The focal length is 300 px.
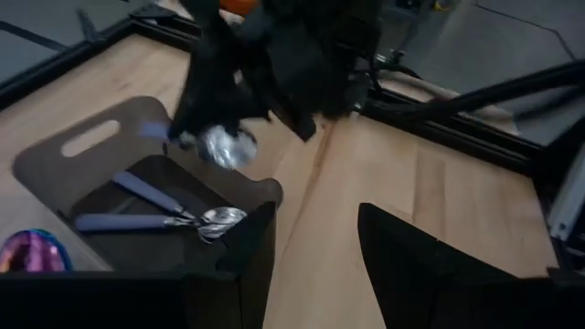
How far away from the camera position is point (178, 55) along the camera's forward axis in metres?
0.49

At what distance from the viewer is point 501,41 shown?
313.9cm

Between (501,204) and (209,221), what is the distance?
39.8 cm

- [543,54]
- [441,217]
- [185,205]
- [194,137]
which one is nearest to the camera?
[194,137]

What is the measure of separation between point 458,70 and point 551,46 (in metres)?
1.81

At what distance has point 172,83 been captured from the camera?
0.45m

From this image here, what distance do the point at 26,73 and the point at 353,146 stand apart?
1.451 feet

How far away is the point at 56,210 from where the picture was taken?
28.1 cm

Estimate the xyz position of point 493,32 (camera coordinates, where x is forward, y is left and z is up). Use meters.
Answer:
(3.273, -2.221, 1.509)

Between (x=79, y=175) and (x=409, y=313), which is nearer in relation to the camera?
(x=409, y=313)

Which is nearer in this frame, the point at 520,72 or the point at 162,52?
the point at 162,52

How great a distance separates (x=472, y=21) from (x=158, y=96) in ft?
13.14

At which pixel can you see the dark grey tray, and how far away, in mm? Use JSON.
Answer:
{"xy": [55, 169], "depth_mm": 257}

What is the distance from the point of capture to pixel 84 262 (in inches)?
10.38

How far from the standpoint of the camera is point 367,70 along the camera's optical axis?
468 millimetres

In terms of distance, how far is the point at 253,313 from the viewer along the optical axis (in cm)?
7.2

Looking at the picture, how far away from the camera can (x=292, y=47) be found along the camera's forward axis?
7.49 inches

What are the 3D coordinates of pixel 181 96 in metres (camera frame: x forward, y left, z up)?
(0.221, 0.085, 0.053)
